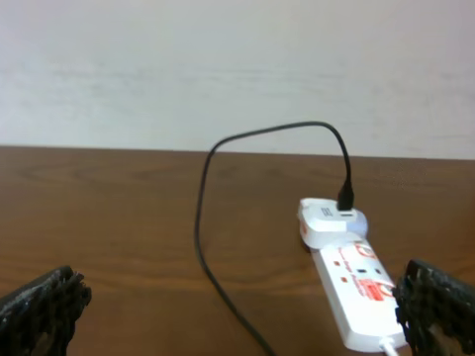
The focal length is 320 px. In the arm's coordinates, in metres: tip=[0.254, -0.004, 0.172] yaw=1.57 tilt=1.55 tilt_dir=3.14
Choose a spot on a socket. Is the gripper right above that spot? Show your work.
Socket: pixel (355, 287)
Going straight down, the gripper lands: below the image
Gap right in the image ≈ 0.116 m
Gap up in the image ≈ 0.154 m
Image right, in the arm's axes = (cos(yaw), sin(yaw)) = (cos(1.57), sin(1.57)) = (0.001, 1.000)
Image up, in the arm's axes = (-sin(yaw), cos(yaw)) = (-1.000, 0.001)
Move = gap right × image right + gap up × image up = 0.116 × (0.001, 1.000) + 0.154 × (-1.000, 0.001) = (-0.154, 0.116) m
New position = tip + move = (0.254, -0.004) + (-0.154, 0.116) = (0.100, 0.112) m
Distance to move = √((-0.154)² + 0.116²) = 0.193 m
Lined up (within 0.02 m)? 0.193 ≥ 0.02, so no
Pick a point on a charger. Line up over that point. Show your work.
Charger: pixel (345, 198)
Going straight down, the gripper lands: below the image
Gap right in the image ≈ 0.123 m
Gap up in the image ≈ 0.236 m
Image right, in the arm's axes = (cos(yaw), sin(yaw)) = (cos(1.57), sin(1.57)) = (0.001, 1.000)
Image up, in the arm's axes = (-sin(yaw), cos(yaw)) = (-1.000, 0.001)
Move = gap right × image right + gap up × image up = 0.123 × (0.001, 1.000) + 0.236 × (-1.000, 0.001) = (-0.236, 0.123) m
New position = tip + move = (0.254, -0.004) + (-0.236, 0.123) = (0.018, 0.119) m
Distance to move = √((-0.236)² + 0.123²) = 0.266 m
Lined up to begin with (within 0.02 m)? 0.266 ≥ 0.02, so no
